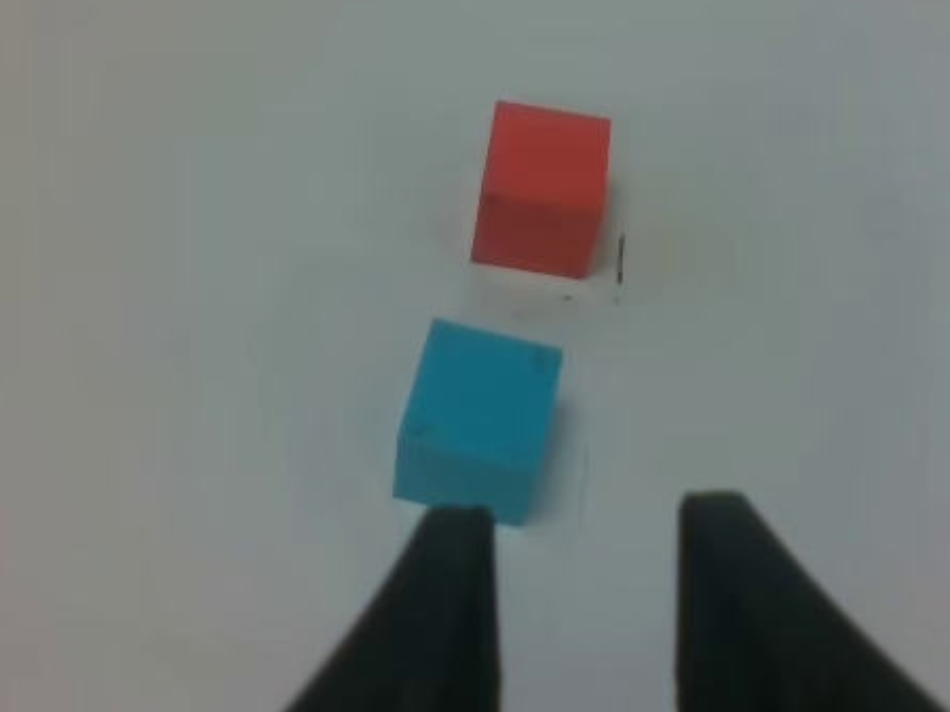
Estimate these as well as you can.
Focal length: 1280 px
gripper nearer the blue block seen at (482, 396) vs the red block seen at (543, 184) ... the blue block
